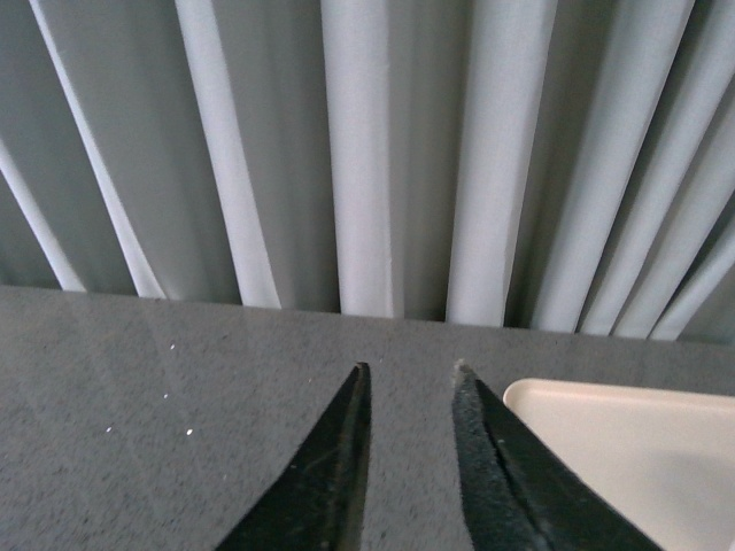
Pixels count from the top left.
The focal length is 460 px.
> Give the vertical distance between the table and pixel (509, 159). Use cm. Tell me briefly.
Its height is 21 centimeters.
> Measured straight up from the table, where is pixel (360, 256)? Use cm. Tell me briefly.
It's 9 centimeters up.
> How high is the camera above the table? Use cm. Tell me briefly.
It's 33 centimeters up.
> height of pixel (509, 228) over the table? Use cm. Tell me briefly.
It's 14 centimeters up.
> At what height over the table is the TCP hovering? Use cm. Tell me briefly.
The drop is 26 centimeters.
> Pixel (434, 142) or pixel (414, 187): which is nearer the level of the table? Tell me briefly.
Pixel (414, 187) is lower.
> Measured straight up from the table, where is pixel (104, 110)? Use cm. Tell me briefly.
Its height is 25 centimeters.
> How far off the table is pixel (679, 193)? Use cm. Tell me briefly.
Its height is 19 centimeters.
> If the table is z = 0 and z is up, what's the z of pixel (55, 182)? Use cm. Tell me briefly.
It's 16 centimeters up.
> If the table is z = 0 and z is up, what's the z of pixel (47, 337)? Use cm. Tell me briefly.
It's 0 centimeters up.
